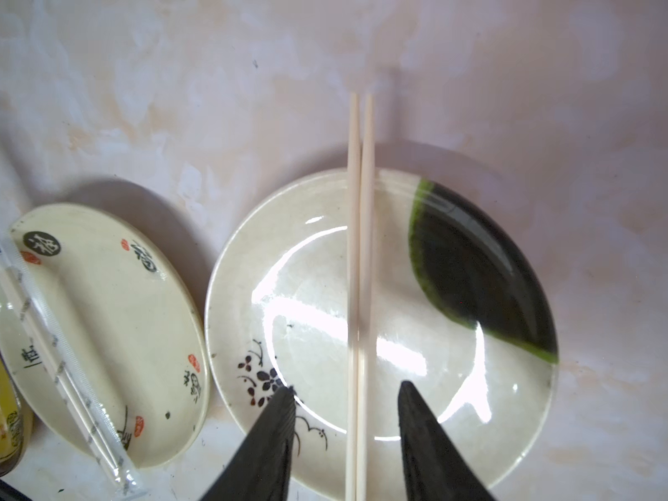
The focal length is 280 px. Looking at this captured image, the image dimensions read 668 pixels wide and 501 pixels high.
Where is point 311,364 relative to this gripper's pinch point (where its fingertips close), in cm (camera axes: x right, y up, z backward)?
(-1.6, -0.7, -5.2)

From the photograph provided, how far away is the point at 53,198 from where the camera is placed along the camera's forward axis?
0.577ft

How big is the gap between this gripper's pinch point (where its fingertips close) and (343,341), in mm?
45

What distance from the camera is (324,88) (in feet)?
0.402

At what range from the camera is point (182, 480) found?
0.656 ft

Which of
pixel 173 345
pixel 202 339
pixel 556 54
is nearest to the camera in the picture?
pixel 556 54

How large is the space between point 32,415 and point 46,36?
231mm

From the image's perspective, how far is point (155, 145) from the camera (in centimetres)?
15.0

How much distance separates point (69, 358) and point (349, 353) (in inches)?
6.46

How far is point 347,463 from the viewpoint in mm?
143

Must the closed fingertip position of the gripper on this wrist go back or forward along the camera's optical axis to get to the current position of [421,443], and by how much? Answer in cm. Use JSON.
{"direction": "back", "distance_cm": 2.8}

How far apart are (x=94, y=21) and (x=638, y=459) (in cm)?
32.3

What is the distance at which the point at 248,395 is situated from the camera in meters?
0.153

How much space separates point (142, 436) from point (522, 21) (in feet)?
0.930

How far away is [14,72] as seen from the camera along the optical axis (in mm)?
163

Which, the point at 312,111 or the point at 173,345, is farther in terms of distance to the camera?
the point at 173,345

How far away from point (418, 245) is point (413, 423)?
0.064 metres

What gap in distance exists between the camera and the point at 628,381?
11.6cm

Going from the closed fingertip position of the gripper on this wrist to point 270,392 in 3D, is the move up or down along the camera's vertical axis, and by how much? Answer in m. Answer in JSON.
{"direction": "down", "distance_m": 0.024}

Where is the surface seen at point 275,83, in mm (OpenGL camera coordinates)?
(-26, 71, -128)

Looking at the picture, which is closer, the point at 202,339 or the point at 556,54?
the point at 556,54

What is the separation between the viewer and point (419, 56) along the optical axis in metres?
0.110

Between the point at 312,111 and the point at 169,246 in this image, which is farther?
the point at 169,246

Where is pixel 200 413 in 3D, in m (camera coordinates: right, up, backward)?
(-0.072, -0.082, -0.157)

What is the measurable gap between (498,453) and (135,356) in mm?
204

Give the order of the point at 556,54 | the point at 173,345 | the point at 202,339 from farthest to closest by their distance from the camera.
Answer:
the point at 173,345
the point at 202,339
the point at 556,54

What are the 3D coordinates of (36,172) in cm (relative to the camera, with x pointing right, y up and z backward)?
(-17.9, 4.4, -17.5)
